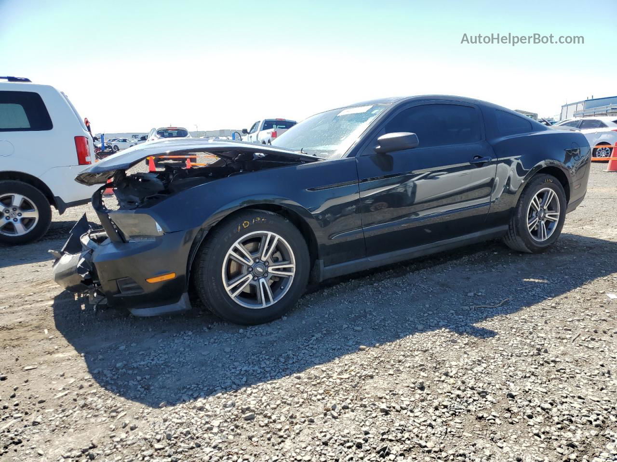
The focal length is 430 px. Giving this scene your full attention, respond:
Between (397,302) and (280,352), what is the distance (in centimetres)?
111

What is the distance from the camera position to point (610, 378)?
7.35ft

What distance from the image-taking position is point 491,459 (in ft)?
5.65

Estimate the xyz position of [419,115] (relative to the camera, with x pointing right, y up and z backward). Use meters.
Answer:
(0.96, 1.00, -3.71)

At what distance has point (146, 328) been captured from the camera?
116 inches

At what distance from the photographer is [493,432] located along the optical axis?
1870mm

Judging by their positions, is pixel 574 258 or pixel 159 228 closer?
pixel 159 228

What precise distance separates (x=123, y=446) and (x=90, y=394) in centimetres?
50

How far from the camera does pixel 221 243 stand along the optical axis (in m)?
2.77

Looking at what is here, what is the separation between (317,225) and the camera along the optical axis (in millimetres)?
3078

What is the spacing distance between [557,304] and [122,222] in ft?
10.3

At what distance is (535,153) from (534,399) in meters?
2.83

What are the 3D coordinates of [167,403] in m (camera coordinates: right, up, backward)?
(-0.70, -0.86, -2.12)

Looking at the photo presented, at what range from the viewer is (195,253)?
280 cm

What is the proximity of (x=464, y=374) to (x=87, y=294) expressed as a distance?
9.08 ft

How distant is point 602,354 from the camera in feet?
8.13

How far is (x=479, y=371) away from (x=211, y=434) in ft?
4.69

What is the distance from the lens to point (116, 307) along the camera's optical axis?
2.75 meters

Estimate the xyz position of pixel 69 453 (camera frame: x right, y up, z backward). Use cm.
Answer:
(-101, -94, -180)

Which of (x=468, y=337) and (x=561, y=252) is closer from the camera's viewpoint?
(x=468, y=337)

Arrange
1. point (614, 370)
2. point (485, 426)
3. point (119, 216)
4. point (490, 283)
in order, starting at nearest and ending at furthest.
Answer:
point (485, 426), point (614, 370), point (119, 216), point (490, 283)

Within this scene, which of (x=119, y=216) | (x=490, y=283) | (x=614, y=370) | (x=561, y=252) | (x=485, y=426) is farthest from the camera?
(x=561, y=252)

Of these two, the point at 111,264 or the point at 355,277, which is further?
the point at 355,277
